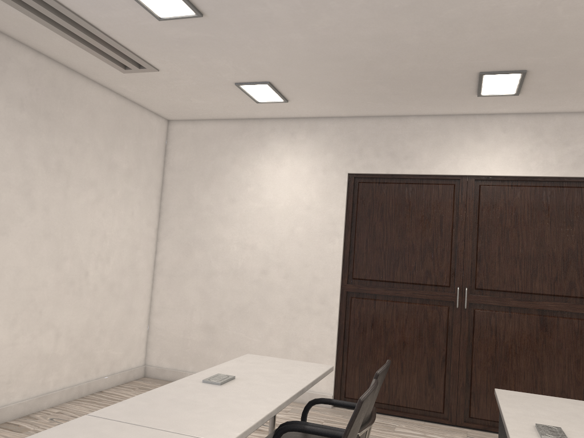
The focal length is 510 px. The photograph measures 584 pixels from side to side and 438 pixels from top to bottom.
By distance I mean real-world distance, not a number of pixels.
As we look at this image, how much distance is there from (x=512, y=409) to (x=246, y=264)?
11.2 feet

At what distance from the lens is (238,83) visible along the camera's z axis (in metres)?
4.46

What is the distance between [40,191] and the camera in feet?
13.7

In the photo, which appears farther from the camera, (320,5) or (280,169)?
(280,169)

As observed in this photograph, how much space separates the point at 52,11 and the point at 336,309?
11.5 feet

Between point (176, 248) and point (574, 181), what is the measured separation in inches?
160

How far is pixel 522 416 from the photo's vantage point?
2283 millimetres

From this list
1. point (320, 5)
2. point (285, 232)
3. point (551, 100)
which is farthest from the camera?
point (285, 232)

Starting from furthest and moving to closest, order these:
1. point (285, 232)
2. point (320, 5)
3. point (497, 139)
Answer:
point (285, 232) > point (497, 139) > point (320, 5)

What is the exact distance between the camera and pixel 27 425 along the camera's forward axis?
12.7 ft

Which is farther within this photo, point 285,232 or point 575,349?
point 285,232

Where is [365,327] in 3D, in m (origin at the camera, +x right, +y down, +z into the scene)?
(0.73, 1.07, 5.00)

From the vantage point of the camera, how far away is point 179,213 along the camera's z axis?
18.8 ft

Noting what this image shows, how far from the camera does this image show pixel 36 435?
163cm

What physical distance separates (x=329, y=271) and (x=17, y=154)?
2965 mm

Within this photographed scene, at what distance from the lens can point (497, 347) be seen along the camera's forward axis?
4614mm

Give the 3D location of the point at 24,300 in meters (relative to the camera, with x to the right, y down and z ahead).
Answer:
(-2.15, 0.65, 4.06)

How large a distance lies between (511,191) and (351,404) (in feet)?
9.46

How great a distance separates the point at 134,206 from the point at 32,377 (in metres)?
1.94

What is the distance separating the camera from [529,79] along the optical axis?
12.8 feet

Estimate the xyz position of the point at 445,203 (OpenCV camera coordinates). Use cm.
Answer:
(148, -15, 488)

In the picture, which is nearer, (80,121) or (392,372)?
(80,121)

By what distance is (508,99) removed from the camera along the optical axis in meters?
4.36
